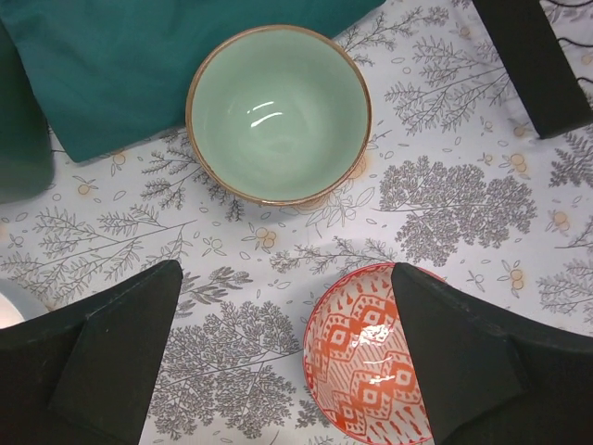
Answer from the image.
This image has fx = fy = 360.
Q: How far must you still advance to be level with the teal cloth at (112, 65)? A rough figure will do.
A: 0.17 meters.
Q: What lateral offset separates the teal cloth at (112, 65) from the gripper's fingertips? A rough figure will do.
A: 0.13 meters to the left.
Q: On which side, left or right, of the fingers is the red-patterned bowl at (359, 370)?
A: Right.
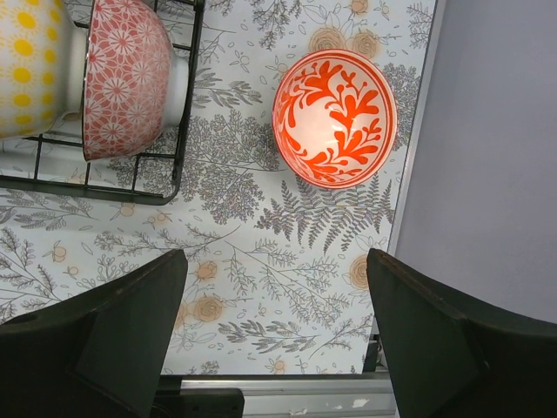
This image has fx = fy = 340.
Q: How far must you still advance to be level with the red-patterned bowl at (333, 106)? A rough figure will do.
A: 0.21 meters.
Q: What lateral offset separates the red-patterned bowl at (333, 106) from the gripper's fingertips? A rough figure will do.
A: 0.05 meters to the right.
